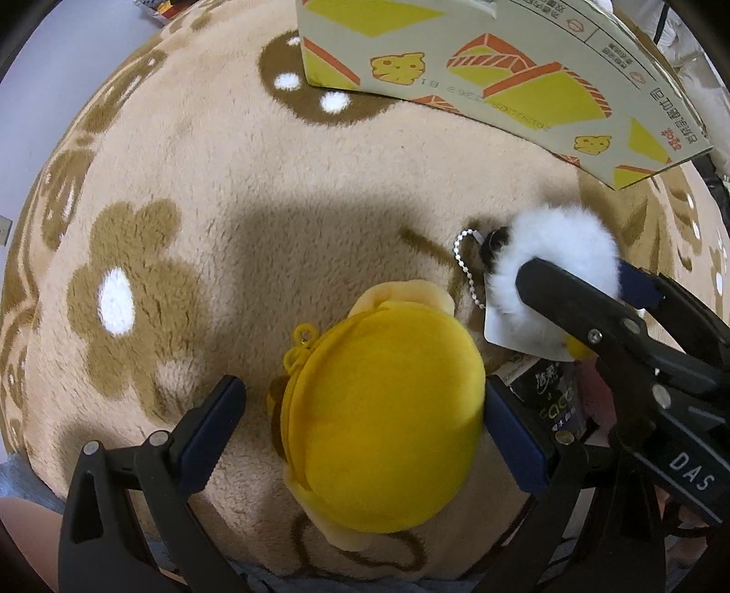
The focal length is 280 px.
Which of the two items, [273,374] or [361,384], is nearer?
[361,384]

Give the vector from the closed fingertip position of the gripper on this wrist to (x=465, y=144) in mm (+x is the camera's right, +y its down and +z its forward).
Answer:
(58, -120, 2)

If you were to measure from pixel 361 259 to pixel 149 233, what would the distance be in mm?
110

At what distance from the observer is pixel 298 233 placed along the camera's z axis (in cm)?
12.2

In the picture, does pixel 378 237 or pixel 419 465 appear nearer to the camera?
pixel 419 465

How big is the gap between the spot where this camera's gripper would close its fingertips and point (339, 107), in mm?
141

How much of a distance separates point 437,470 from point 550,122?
0.588ft

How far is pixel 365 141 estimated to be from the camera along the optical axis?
5.08 inches

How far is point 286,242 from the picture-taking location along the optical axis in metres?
0.121

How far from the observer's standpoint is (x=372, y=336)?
0.085 m

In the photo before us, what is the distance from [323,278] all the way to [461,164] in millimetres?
94

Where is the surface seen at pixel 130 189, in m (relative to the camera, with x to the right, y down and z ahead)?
(-0.139, -0.065, 0.117)

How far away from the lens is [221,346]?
0.368 ft

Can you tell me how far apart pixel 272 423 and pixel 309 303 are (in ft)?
0.182

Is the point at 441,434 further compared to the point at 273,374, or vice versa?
the point at 273,374

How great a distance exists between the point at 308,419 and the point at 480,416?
2.33 inches

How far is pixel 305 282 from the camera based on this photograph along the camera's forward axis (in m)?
0.119

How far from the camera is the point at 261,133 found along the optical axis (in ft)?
0.411

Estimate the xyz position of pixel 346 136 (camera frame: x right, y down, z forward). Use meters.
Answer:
(-0.008, -0.083, 0.129)

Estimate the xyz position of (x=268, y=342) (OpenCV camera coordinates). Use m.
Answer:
(-0.040, 0.019, 0.115)

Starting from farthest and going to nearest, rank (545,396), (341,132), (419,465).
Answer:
(341,132) → (545,396) → (419,465)

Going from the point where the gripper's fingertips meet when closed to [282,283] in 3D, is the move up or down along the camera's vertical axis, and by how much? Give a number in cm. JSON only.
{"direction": "up", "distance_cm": 4.1}

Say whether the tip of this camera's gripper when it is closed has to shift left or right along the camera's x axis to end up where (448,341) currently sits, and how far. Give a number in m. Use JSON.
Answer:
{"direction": "right", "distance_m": 0.028}

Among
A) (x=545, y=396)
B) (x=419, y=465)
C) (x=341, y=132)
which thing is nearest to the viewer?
(x=419, y=465)

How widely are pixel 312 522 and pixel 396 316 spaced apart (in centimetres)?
11.3

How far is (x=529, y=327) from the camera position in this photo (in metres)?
0.096

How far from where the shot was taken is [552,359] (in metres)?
0.100
